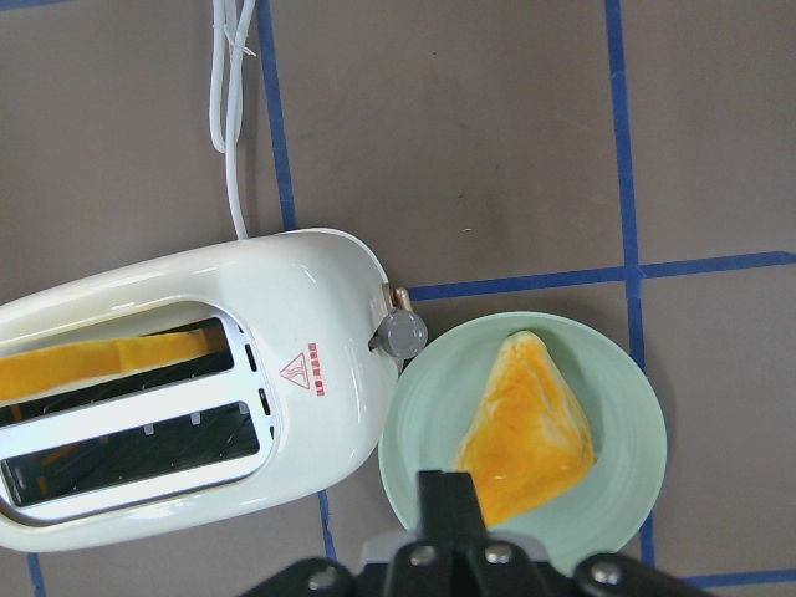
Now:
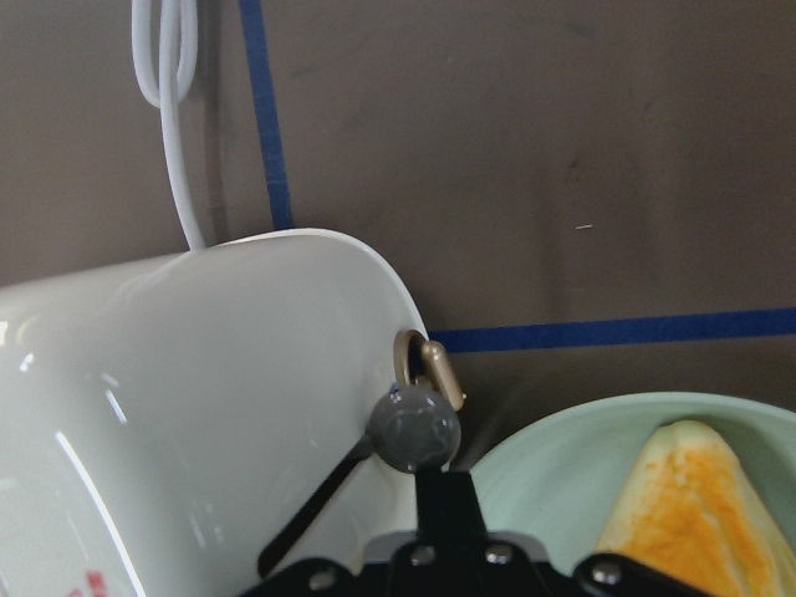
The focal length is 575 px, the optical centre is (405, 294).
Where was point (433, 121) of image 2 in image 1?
[386, 169]
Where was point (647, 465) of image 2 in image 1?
[502, 352]
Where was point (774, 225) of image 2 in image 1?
[560, 229]
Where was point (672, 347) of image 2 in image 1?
[514, 294]
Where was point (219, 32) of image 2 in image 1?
[255, 109]
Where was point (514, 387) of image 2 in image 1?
[431, 320]
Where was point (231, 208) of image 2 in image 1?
[260, 214]
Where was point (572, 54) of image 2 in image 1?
[461, 138]
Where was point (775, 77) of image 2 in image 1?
[558, 156]
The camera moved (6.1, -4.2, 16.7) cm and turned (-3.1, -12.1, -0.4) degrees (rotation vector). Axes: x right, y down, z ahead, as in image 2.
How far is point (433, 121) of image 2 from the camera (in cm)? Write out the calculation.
In image 1: (386, 169)
Lens distortion: small
Corrected for the turn = (386, 169) rotated by (3.1, 12.1, 0.4) degrees = (510, 134)
Disparity in x = 510 - 433 = 77 px
Pixels from centre = 510 - 405 = 105 px
Depth = (focal length * move right - pixels from centre * move ahead) / disparity = (575 * 6.1 - 105 * 16.7) / 77 = (3507.5 - 1753.5) / 77 = 1754 / 77 = 22.8 cm
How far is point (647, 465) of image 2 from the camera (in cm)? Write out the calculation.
In image 1: (502, 352)
Lens distortion: small
Corrected for the turn = (502, 352) rotated by (3.1, 12.1, 0.4) degrees = (633, 324)
Disparity in y = 324 - 465 = -141 px
Pixels from centre = 324 - 294 = 30 px
Depth = (focal length * move down - pixels from centre * move ahead) / disparity = (575 * (-4.2) - 30 * 16.7) / (-141) = (-2415 - 501) / (-141) = -2916 / (-141) = 20.7 cm
